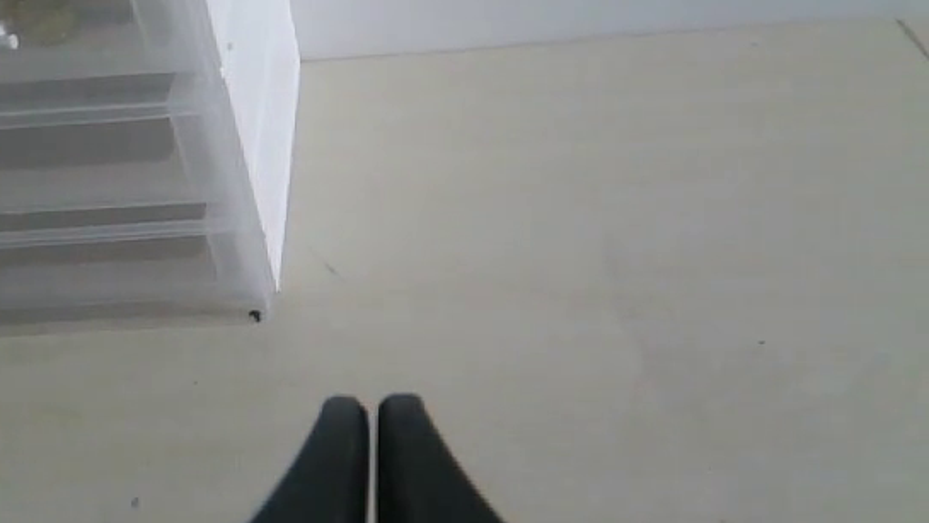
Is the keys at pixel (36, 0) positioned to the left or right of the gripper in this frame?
Hmm, left.
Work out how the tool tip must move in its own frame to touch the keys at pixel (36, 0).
Move 13.5cm left, 4.0cm up and 25.2cm forward.
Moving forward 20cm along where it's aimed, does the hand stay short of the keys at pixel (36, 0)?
yes
